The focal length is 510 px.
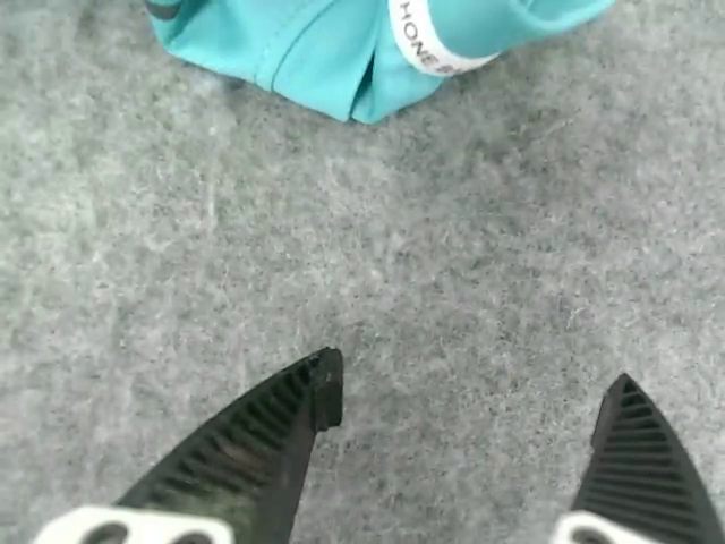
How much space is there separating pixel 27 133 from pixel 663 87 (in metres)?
0.173

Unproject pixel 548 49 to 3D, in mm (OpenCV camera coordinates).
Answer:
(50, -63, 146)

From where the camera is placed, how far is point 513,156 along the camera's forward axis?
0.470 ft

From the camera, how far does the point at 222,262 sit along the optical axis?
130 millimetres

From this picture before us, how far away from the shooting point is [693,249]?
0.501ft

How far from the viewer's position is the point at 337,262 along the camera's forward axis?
0.440 ft

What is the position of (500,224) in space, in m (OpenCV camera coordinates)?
(0.036, -0.013, 0.142)

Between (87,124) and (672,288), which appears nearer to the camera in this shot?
(87,124)

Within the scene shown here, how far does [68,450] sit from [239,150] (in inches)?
3.32

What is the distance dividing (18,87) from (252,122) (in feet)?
0.179

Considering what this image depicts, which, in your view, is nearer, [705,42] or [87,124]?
[87,124]

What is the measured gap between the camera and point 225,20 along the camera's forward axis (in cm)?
12.8

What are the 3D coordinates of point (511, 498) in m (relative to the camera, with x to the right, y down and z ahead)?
(0.038, 0.062, 0.141)

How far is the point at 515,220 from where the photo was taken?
0.143 metres

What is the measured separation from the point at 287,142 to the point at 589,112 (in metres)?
0.087

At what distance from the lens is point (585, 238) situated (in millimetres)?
147

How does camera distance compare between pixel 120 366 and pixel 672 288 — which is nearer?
pixel 120 366

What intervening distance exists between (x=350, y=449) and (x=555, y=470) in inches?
2.31

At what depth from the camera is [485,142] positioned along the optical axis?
142mm

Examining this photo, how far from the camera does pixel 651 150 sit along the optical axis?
0.151 m

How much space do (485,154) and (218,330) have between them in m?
0.086
